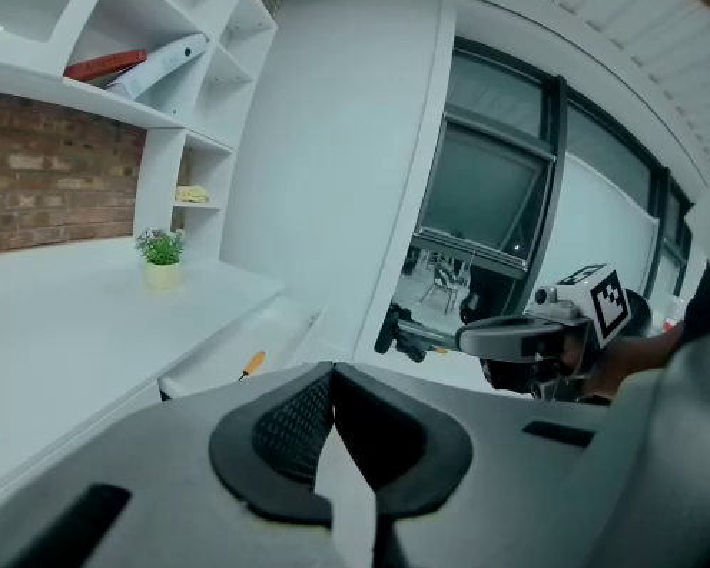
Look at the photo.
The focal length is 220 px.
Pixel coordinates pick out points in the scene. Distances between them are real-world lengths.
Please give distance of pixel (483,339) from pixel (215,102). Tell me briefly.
About 118.9 cm apart.
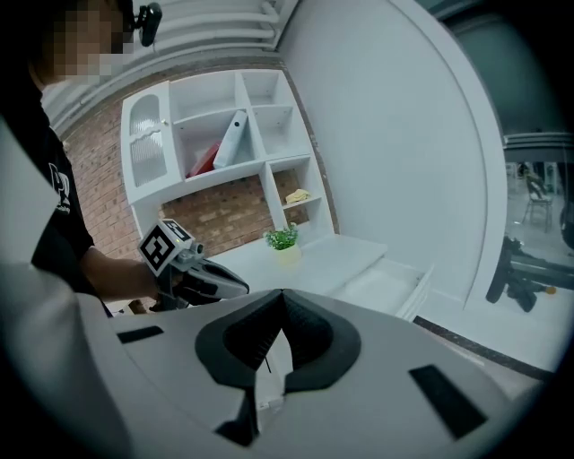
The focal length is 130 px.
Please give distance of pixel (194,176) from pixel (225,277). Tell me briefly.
About 57.6 cm apart.
